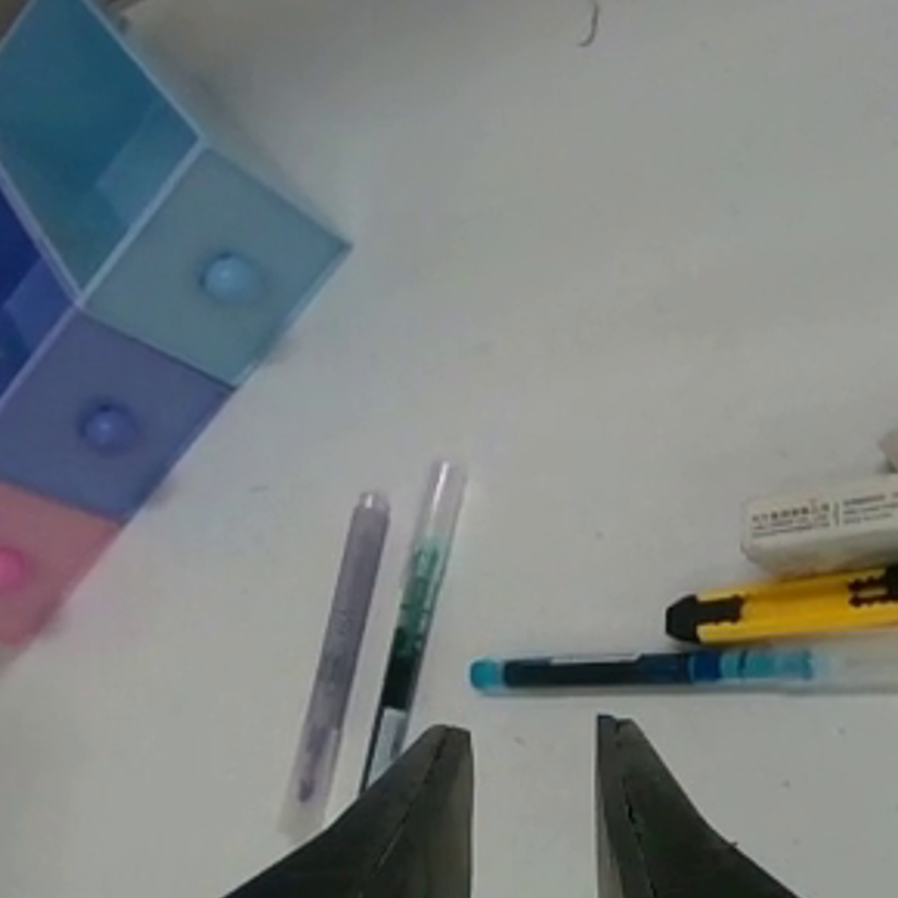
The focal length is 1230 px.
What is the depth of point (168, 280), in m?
0.43
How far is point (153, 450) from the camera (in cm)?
48.2
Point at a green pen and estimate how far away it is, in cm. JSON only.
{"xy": [416, 614], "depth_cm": 40.1}
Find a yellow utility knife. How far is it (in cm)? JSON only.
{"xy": [865, 592], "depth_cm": 31.7}
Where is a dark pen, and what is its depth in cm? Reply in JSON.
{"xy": [630, 673], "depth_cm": 34.9}
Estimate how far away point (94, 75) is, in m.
0.53
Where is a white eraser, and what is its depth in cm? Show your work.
Location: (856, 518)
Edge pixels: (855, 484), (866, 564)
Span in pixels = √((866 − 855)² + (564 − 484)²) = 81 px
Actual span ≈ 2.1 cm
Depth = focal length × actual span ÷ span in pixels = 1230 × 2.1 ÷ 81 = 31.9 cm
